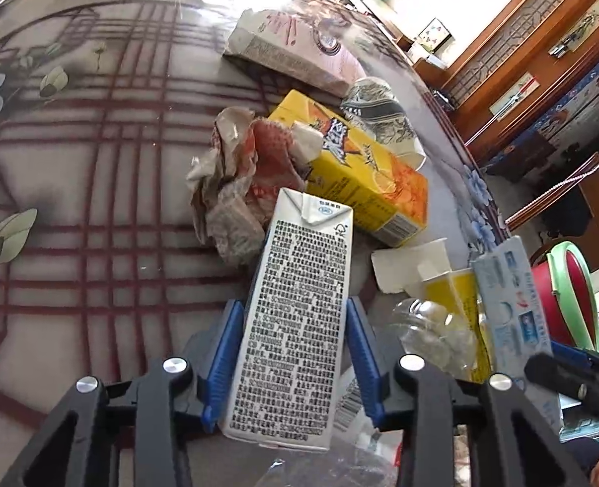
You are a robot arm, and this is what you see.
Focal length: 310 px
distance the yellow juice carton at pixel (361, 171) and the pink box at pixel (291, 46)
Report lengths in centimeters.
Approximately 13.1cm
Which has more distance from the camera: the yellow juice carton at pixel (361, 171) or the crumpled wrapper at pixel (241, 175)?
The yellow juice carton
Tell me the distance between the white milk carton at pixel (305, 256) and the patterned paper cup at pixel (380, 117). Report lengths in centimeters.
Approximately 18.6cm
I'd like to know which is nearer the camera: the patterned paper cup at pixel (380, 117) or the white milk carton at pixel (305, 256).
The white milk carton
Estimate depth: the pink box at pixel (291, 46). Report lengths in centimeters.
Approximately 22.2cm
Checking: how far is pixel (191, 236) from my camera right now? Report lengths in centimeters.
Approximately 16.3cm
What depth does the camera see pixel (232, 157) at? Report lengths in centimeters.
Approximately 13.8cm
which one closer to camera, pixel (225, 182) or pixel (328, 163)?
Pixel (225, 182)
